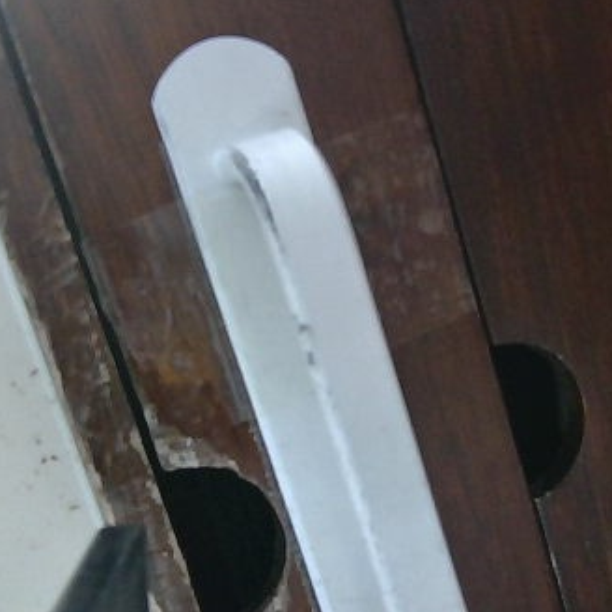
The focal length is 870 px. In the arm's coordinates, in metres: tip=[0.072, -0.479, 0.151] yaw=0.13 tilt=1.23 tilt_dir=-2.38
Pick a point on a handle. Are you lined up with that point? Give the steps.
Handle: at (267, 213)
Spot straight below the gripper: (400, 526)
Gap right in the image: about -0.040 m
Gap up in the image: about 0.047 m
Image right, in the arm's axes = (cos(yaw), sin(yaw)) = (cos(0.13), sin(0.13)) = (0.992, 0.130)
Image up, in the arm's axes = (-sin(yaw), cos(yaw)) = (-0.130, 0.992)
Move = gap right * image right + gap up * image up = -0.040 * (0.992, 0.130) + 0.047 * (-0.130, 0.992) = (-0.046, 0.041) m
Target = tip + move = (0.072, -0.479) + (-0.046, 0.041) = (0.026, -0.438) m
Distance to move = sqrt((-0.046)^2 + 0.041^2) = 0.062 m
Lined up (within 0.02 m)? 0.062 >= 0.02, so no
